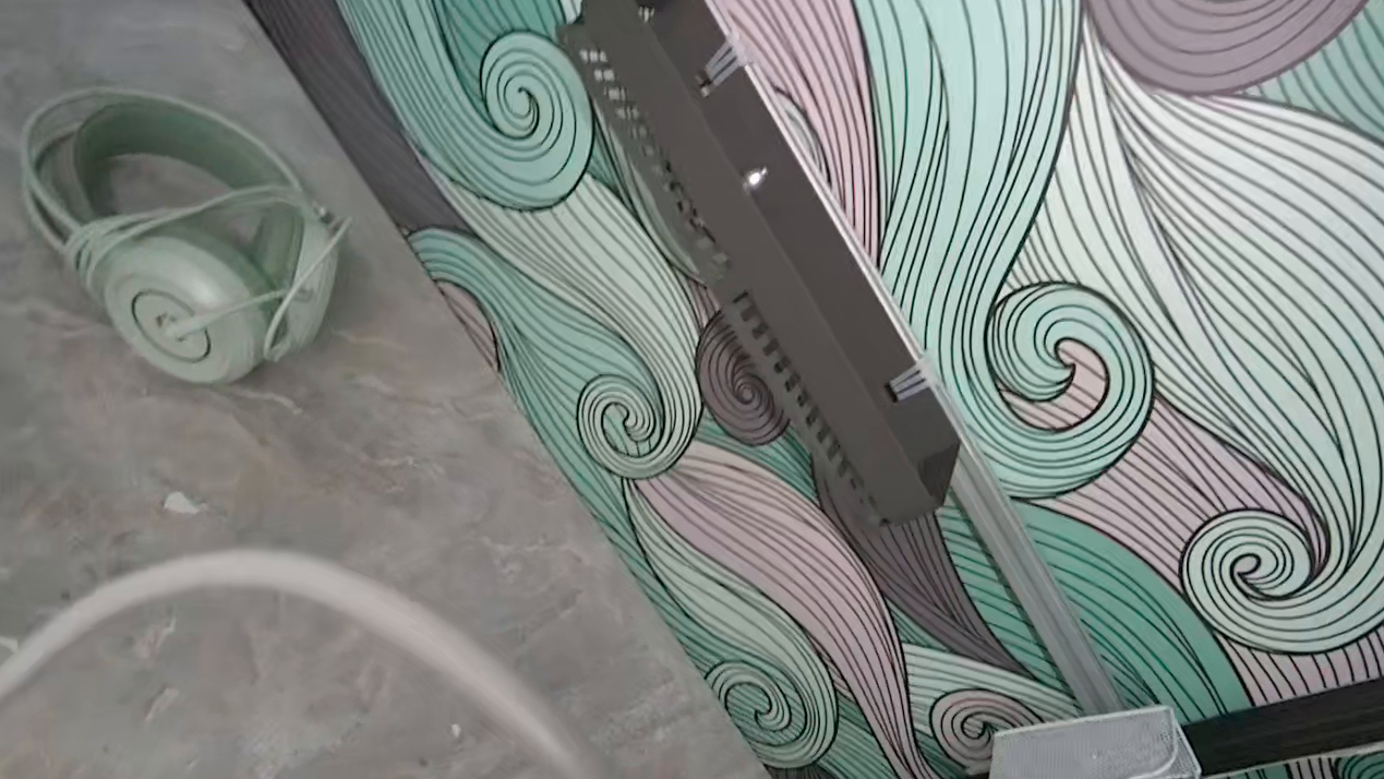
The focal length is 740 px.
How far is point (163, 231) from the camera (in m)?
0.488
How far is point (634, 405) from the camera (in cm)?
76.4
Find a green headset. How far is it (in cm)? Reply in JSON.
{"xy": [182, 284], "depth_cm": 47.6}
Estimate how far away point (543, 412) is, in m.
0.800
